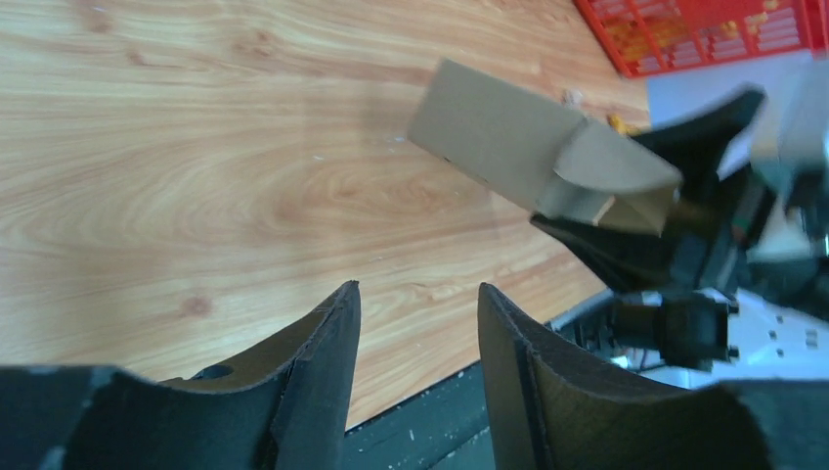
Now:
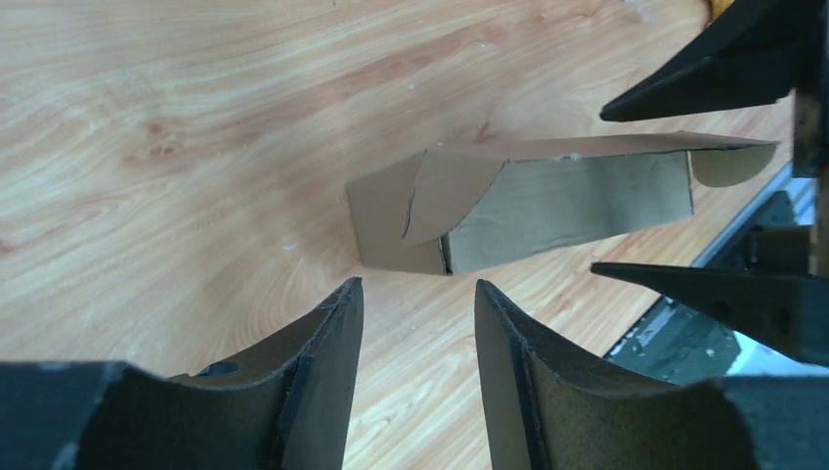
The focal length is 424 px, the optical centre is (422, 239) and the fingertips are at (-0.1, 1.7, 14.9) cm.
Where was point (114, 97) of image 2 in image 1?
[245, 5]
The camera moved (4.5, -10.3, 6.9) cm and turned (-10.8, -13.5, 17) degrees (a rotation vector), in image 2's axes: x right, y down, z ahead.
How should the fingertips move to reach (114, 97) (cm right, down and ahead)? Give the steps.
Same point in image 1: (245, 5)
Lens distortion: small
Corrected for the turn = (245, 5) rotated by (10.8, 13.5, -17) degrees = (267, -31)
Parallax in x = 267 - 114 = 153 px
Pixels from centre = 267 - 422 = -155 px
Depth = (focal length * move right - pixels from centre * move ahead) / parallax = (424 * 4.5 - (-155) * 6.9) / 153 = (1908 - (-1069.5)) / 153 = 2977.5 / 153 = 19.5 cm
Right of the camera ≈ -14.3 cm
Down from the camera ≈ -6.6 cm
Offset = (right, down, depth) - fingertips = (-14.3, -6.6, 19.5) - (-0.1, 1.7, 14.9) = (-14.2, -8.3, 4.6) cm
Is that point where the fingertips would close? no
